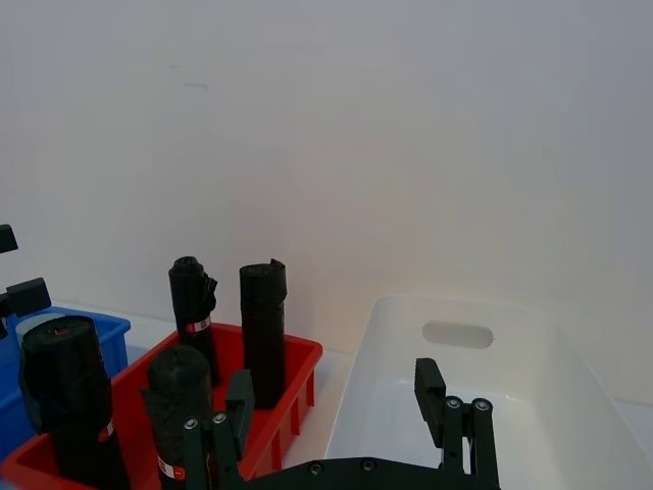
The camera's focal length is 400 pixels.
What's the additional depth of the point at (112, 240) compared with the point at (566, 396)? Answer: 10.3in.
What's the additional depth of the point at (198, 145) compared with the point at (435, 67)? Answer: 4.4in.
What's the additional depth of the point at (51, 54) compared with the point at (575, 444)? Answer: 9.0in.
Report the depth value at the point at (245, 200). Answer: 21.4in.
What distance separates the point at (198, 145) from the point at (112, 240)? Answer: 9.0in.
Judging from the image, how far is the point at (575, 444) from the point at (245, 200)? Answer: 17.5in.
